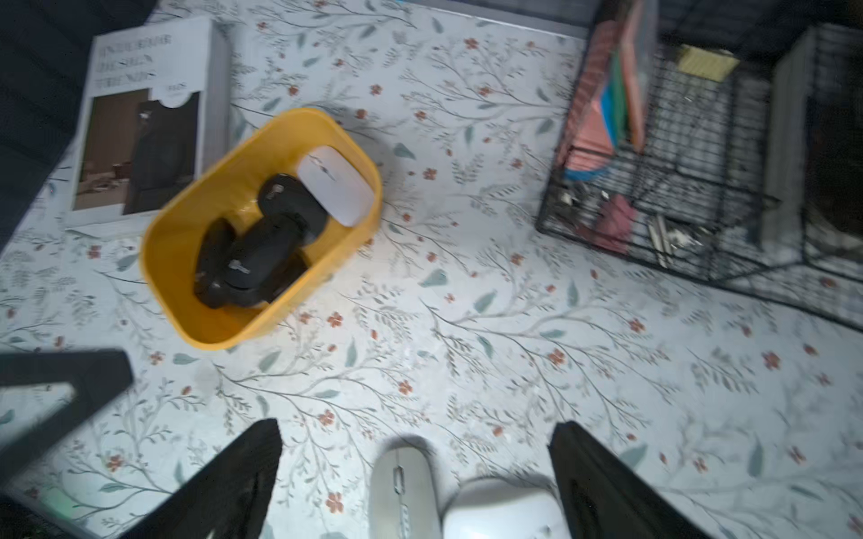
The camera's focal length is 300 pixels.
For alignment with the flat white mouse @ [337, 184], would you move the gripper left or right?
left
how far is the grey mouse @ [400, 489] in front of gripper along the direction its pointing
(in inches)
4.1 inches
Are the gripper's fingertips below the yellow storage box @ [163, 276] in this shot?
yes
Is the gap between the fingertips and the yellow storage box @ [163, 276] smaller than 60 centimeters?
yes
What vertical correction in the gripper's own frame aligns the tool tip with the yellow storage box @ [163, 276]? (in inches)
down 2.6 inches
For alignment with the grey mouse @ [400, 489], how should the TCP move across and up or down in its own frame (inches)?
left 0.8 inches, down 8.6 inches
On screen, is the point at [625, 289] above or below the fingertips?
above
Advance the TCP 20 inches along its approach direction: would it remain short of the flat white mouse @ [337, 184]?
no
